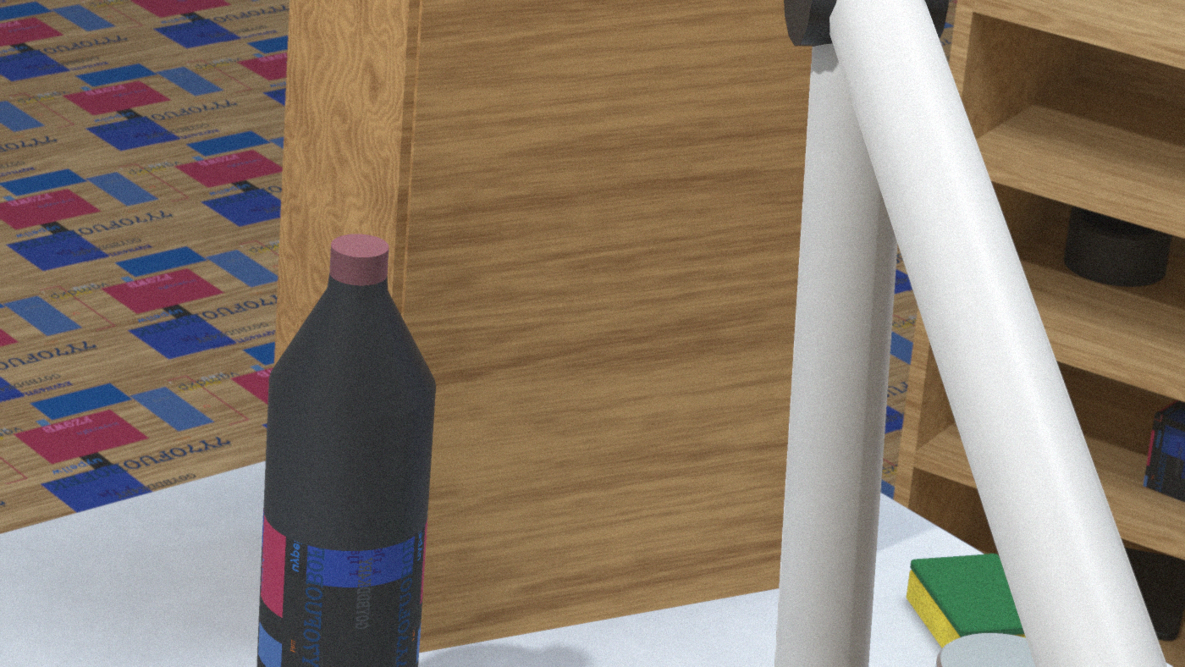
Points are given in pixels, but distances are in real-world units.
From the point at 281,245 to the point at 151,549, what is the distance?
0.21 metres

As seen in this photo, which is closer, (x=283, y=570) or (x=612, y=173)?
(x=283, y=570)

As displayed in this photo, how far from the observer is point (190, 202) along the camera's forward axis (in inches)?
175.00

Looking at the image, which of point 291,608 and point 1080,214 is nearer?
point 291,608

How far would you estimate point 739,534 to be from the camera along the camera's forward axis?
211.3 cm

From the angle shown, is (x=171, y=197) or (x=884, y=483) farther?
(x=171, y=197)

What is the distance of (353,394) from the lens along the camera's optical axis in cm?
179.2

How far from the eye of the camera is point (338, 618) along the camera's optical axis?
1841mm

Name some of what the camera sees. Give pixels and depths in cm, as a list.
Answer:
- bottle (347, 478): 180.6 cm

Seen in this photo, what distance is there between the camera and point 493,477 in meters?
2.01

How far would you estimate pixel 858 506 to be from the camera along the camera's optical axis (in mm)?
1586

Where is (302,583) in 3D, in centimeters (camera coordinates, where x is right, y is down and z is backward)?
(-15.3, 13.2, -183.7)

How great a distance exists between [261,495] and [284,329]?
0.512ft

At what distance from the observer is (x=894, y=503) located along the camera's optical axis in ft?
7.42

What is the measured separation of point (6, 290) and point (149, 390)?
31.4 centimetres

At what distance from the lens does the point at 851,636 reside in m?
1.60

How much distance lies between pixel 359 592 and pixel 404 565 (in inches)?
1.12

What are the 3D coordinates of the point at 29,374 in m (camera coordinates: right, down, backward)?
(-0.642, 0.047, -3.961)
